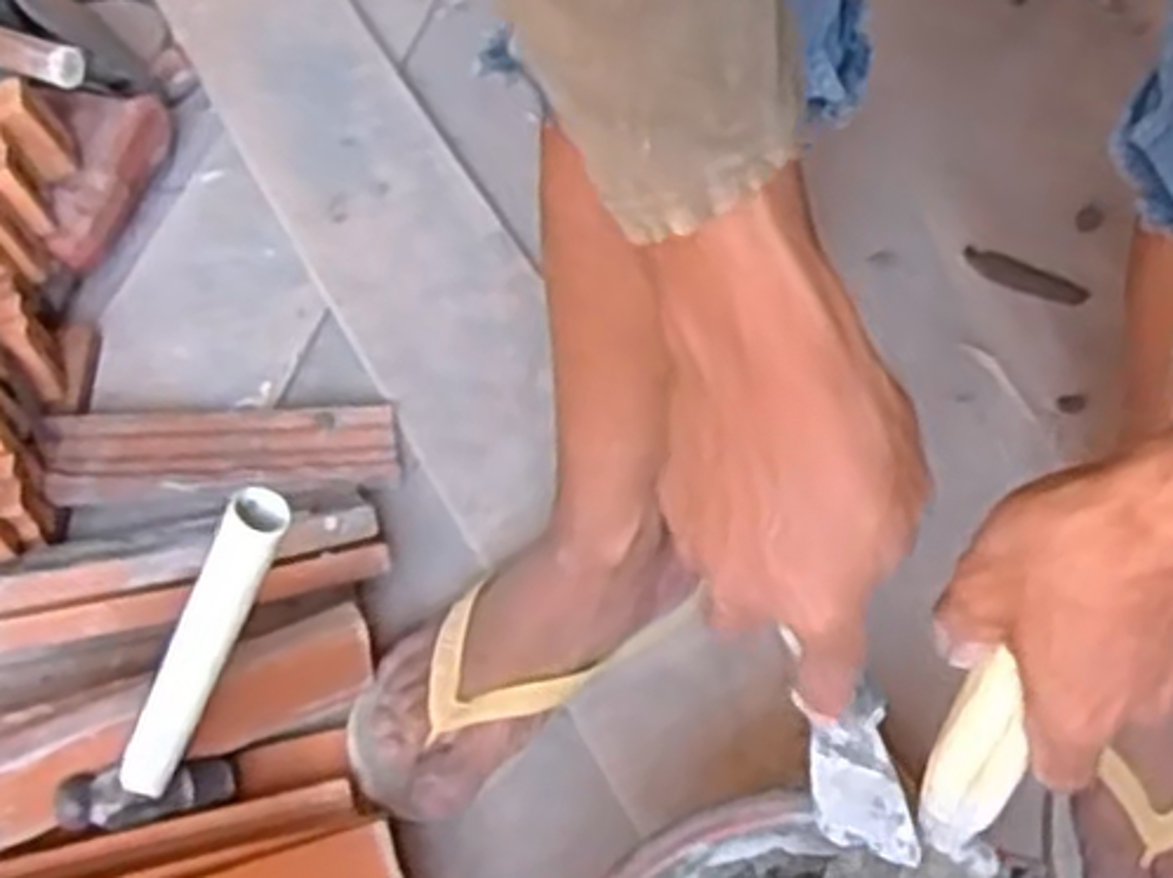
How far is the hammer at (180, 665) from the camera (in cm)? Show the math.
Edge pixels: (283, 496), (96, 828)
Real span across the line of sight ≈ 18.0 cm
Span in the image = √((283 − 96)² + (828 − 496)²) = 381 px
Focal length ≈ 1480 px
Distance = focal length × real span / span in the image = 1480 × 18.0 / 381 = 69.9 cm
